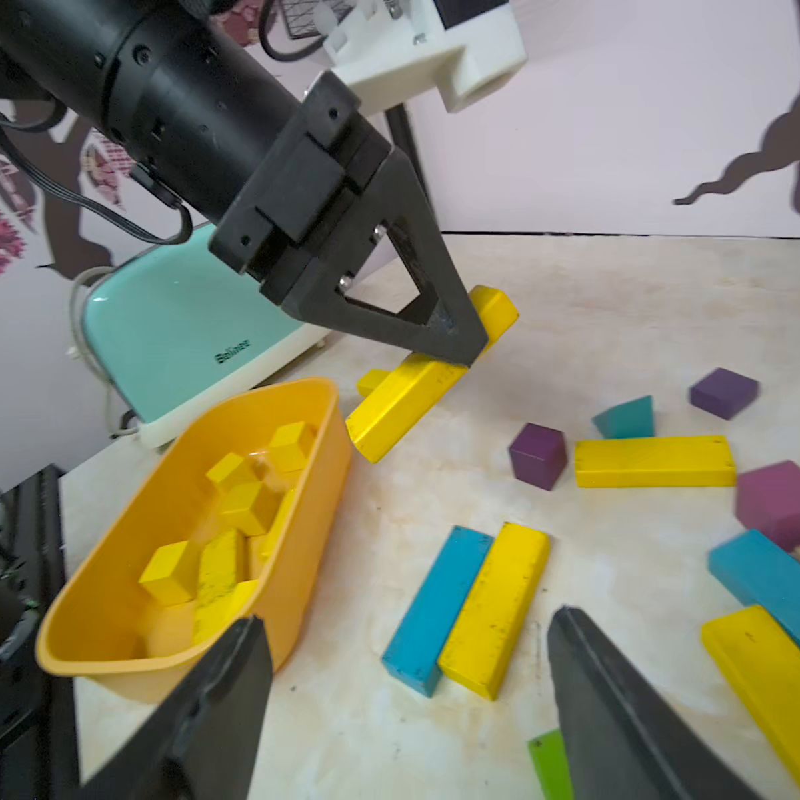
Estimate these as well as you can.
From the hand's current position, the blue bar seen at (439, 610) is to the right.
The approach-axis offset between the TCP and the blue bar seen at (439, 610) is 4.5 inches.
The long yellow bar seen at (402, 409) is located 4.1 inches from the end effector's fingertips.
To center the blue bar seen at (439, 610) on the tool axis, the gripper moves 0.6 inches right and 5.4 inches down.
